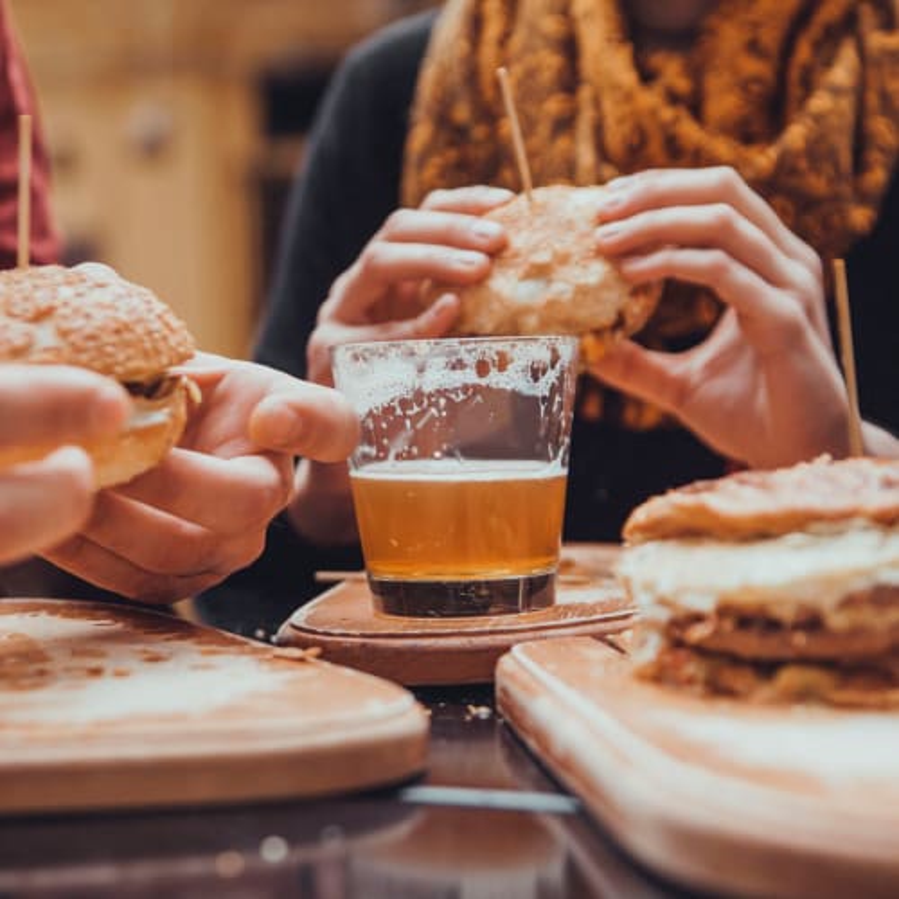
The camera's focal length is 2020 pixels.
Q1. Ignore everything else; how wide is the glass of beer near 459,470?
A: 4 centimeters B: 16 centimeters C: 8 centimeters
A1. C

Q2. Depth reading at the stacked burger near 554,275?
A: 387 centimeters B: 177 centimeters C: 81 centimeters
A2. C

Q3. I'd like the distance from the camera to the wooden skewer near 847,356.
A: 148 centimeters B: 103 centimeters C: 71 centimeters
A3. C

